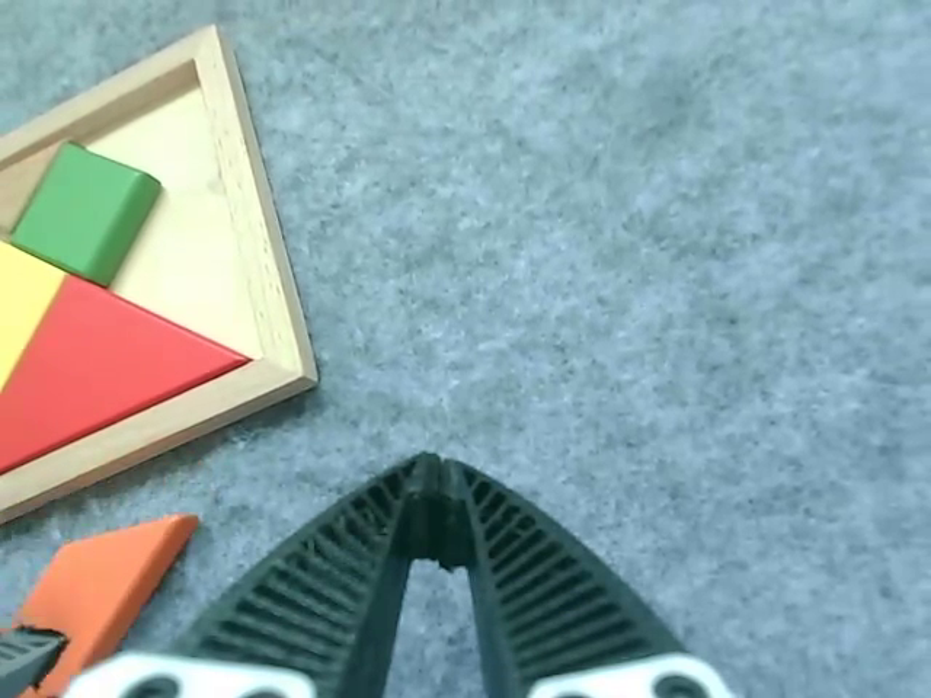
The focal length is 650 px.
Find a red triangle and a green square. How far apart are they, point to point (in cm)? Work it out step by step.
Red triangle: pixel (105, 359), depth ≈ 17.5 cm
Green square: pixel (92, 202), depth ≈ 19.1 cm
Difference in the image plane ≈ 4.7 cm
Depth difference = 19.1 - 17.5 = 1.6 cm
Total distance = √(difference in the image plane² + depth difference²) = √(4.7² + 1.6²) = 5.0 cm
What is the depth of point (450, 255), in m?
0.169
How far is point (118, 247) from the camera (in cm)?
19.1
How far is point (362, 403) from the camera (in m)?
0.164
